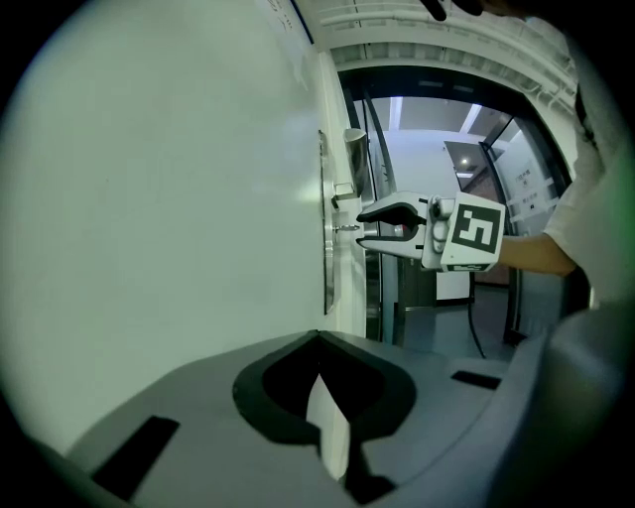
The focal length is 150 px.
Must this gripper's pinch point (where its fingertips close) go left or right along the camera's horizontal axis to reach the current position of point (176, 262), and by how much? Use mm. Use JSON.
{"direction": "left", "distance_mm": 54}

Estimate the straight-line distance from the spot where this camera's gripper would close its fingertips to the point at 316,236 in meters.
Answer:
0.112

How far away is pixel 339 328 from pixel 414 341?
1793 mm

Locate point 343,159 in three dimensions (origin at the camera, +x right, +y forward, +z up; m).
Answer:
(0.068, 0.321, 0.233)

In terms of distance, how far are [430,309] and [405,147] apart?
372.3cm

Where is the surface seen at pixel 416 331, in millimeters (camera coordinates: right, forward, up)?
(1335, 1647, -1009)

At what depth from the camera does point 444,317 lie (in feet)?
6.169

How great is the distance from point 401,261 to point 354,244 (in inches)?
13.77

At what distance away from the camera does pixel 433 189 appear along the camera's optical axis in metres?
2.659

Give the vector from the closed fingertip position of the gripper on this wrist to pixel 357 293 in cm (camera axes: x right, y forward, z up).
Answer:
(8.3, 20.2, -2.7)

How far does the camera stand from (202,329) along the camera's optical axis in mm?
47

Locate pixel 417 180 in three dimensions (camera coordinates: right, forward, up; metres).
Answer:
(2.283, 2.781, 1.707)

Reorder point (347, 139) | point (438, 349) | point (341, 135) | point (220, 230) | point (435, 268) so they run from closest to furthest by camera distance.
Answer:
point (220, 230) < point (347, 139) < point (435, 268) < point (341, 135) < point (438, 349)

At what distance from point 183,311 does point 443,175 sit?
14.217 feet

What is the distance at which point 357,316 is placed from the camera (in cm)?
30.7

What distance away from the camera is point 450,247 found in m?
0.150

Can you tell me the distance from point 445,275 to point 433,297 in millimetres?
522

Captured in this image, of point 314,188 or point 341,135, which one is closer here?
point 314,188

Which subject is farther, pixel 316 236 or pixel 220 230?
pixel 316 236

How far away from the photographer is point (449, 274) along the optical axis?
2.450 metres

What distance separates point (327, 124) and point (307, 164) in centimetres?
27.0

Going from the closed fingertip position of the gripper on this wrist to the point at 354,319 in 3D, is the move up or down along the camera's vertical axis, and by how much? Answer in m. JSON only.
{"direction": "down", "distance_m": 0.079}

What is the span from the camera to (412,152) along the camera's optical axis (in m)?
2.811

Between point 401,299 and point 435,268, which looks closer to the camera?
point 435,268

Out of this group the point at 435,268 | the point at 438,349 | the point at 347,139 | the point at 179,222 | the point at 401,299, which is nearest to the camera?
the point at 179,222

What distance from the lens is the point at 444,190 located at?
2.571 meters

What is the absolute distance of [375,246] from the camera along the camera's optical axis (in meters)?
0.219
